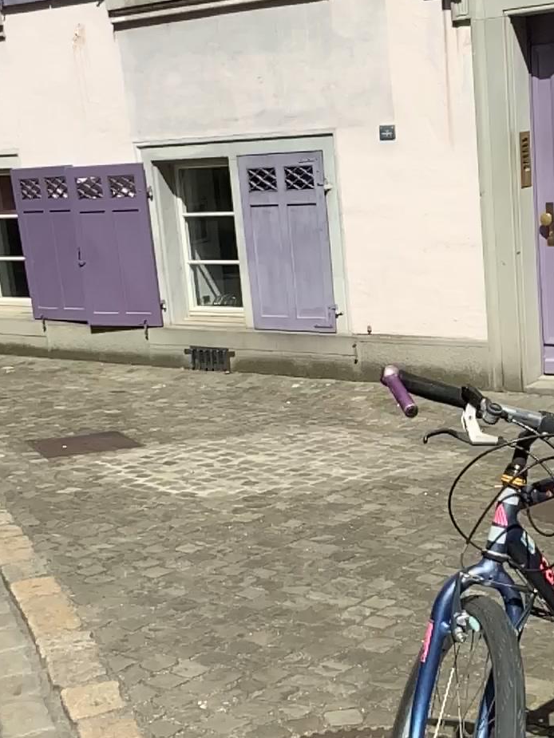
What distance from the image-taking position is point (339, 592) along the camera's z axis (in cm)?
398

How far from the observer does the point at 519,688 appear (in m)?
2.18

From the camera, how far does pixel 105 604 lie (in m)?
4.05

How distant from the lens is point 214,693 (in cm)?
331

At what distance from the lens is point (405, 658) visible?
3468 mm

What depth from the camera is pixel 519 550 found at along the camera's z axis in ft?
7.09

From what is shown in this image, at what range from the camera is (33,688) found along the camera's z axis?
3523mm

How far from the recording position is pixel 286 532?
4605 millimetres
